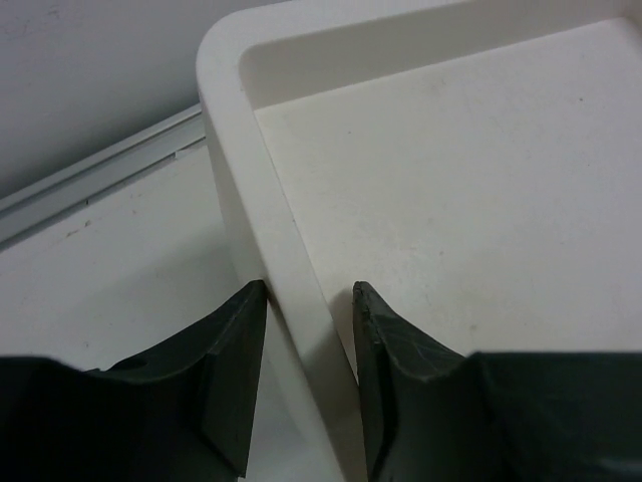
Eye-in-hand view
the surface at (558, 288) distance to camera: 180 millimeters
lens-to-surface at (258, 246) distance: 130 millimeters
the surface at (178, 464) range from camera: 66 millimeters
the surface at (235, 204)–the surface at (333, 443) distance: 90 millimeters
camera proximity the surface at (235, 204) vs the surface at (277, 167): the surface at (235, 204)
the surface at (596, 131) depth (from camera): 203 millimeters
